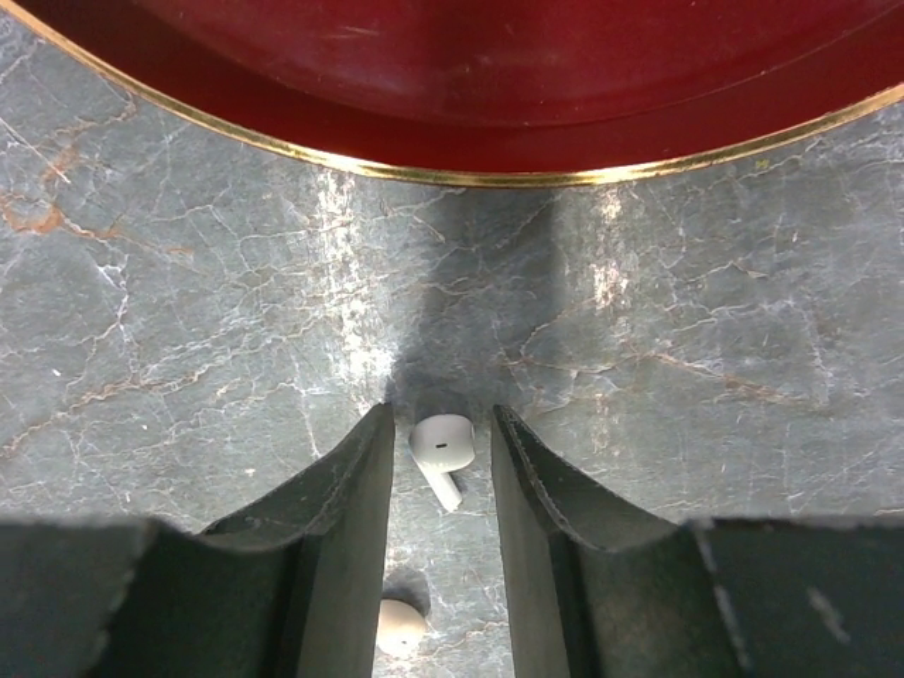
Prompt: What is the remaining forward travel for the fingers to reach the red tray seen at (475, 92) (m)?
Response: 0.038 m

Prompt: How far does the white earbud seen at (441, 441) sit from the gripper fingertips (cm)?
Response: 0.7 cm

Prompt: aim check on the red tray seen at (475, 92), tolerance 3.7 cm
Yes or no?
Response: no

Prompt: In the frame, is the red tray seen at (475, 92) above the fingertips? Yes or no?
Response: yes

